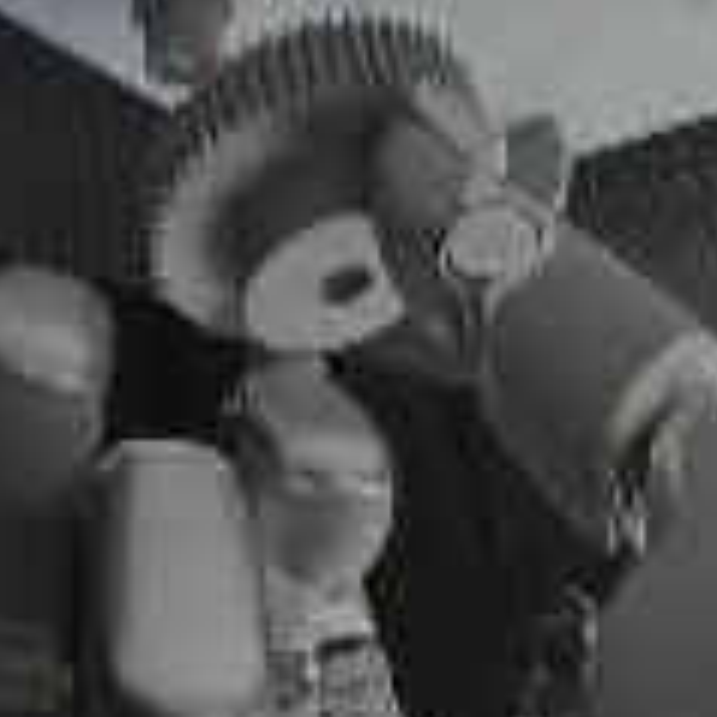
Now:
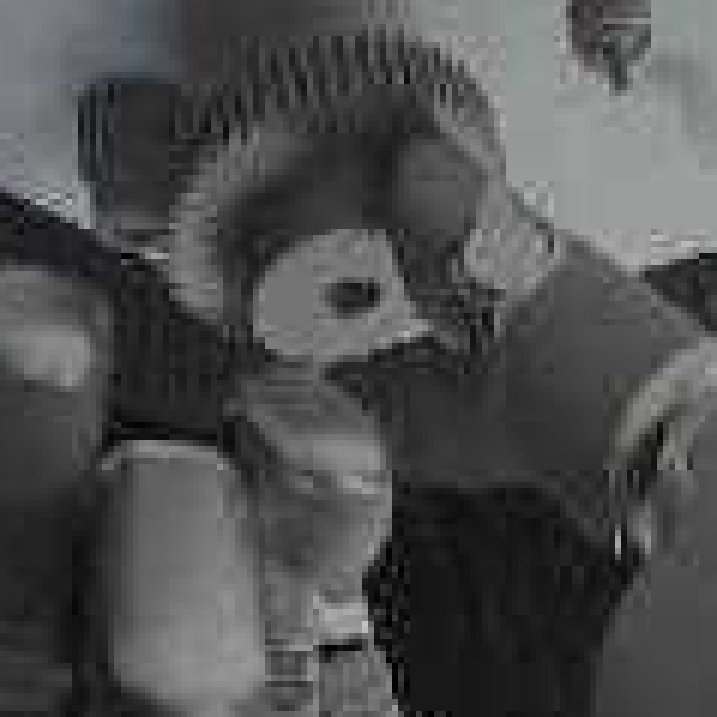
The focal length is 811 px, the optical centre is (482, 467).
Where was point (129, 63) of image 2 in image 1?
out of view
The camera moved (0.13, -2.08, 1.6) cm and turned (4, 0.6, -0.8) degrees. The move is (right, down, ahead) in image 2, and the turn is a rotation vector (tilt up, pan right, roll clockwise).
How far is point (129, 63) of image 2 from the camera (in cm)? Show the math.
Match in image 1: out of view, so can't triangulate
Depth: about 12.9 cm
